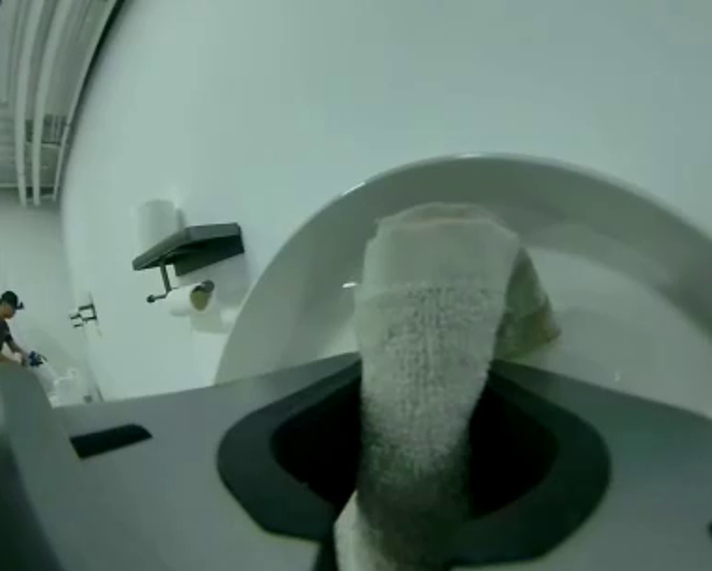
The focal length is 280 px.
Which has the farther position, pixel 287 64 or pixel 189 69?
pixel 189 69

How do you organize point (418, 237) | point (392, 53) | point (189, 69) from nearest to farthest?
1. point (418, 237)
2. point (392, 53)
3. point (189, 69)

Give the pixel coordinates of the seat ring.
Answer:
(694, 290)

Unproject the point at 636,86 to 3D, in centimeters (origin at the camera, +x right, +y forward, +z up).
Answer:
(23.1, 12.1, 15.6)

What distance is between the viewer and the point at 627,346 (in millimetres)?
91

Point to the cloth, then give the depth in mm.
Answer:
(433,308), 76 mm

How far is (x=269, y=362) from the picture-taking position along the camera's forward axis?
0.591 ft

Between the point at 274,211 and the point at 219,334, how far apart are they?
21.2 centimetres

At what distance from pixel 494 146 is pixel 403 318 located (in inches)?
8.36

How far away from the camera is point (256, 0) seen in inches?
12.89

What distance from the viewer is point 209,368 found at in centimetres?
61.7

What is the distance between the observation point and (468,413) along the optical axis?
8.3cm

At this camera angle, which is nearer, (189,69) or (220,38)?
(220,38)

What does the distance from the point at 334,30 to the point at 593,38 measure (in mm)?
298

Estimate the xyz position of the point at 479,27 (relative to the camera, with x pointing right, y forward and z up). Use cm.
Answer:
(11.0, 17.7, 24.4)

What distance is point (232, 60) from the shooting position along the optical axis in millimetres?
381

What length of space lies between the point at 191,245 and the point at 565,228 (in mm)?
461

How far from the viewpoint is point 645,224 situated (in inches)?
2.84

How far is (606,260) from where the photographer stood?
0.310 feet
